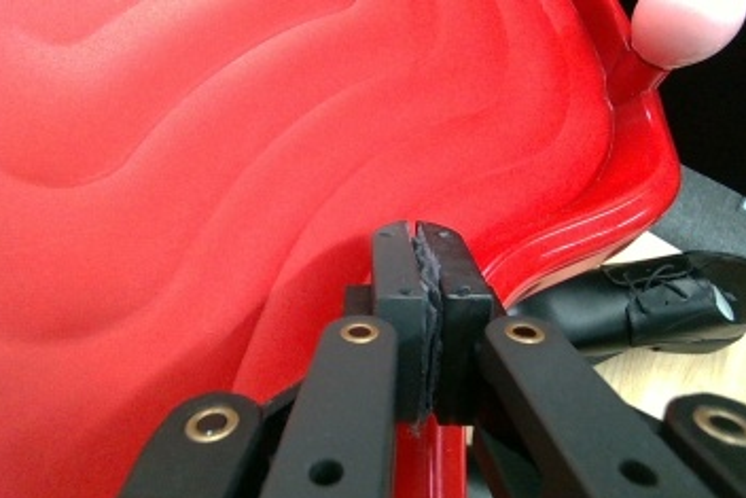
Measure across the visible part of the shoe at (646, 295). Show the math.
True size ≈ 7.7 cm
Endpoints: (645, 262), (650, 346)
Size in pixels = √((650 - 645)² + (346 - 262)²) = 84 px
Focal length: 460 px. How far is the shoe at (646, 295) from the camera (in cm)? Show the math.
Depth = focal length · true size / size in pixels = 460 · 7.7 / 84 = 42.2 cm
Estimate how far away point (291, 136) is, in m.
0.108
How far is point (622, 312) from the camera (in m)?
0.408
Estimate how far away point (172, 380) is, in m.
0.089
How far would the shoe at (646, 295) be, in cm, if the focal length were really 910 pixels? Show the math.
Depth = focal length · true size / size in pixels = 910 · 7.7 / 84 = 83.4 cm
